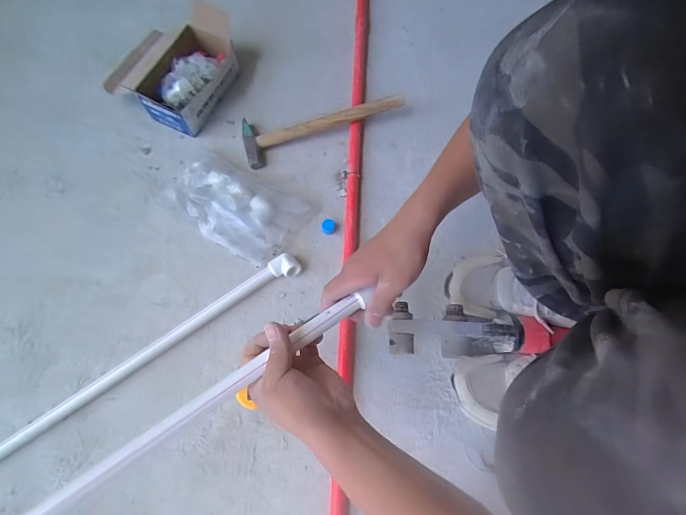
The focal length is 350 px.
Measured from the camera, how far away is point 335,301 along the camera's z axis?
0.404 meters

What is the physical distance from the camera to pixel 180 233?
0.614m

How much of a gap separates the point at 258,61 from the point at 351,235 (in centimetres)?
44.3

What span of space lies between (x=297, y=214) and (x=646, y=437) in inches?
21.67

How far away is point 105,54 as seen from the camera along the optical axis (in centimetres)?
74.1

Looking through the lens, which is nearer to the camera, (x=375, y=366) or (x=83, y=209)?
(x=375, y=366)

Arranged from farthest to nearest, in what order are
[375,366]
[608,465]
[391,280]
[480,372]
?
[375,366] → [480,372] → [391,280] → [608,465]

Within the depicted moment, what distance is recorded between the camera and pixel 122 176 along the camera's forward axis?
655 mm

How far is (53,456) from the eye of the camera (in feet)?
1.689

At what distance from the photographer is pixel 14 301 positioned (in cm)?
57.9

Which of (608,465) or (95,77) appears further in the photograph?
(95,77)

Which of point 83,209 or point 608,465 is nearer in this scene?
point 608,465

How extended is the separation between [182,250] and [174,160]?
0.621ft

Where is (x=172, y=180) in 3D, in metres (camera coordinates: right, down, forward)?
(-0.315, -0.143, 0.646)

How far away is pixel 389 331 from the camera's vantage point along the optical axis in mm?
485

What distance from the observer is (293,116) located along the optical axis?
811 millimetres

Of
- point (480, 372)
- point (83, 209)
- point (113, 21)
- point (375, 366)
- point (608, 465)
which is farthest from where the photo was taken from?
point (113, 21)

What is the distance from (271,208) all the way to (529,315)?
0.444 metres

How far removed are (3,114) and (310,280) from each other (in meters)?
0.709

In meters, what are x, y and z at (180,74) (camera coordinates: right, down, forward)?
(-0.302, -0.342, 0.652)

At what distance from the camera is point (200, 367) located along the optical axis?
1.821 ft

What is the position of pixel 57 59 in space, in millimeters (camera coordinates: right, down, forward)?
(-598, -415, 732)

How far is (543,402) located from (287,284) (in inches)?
18.85
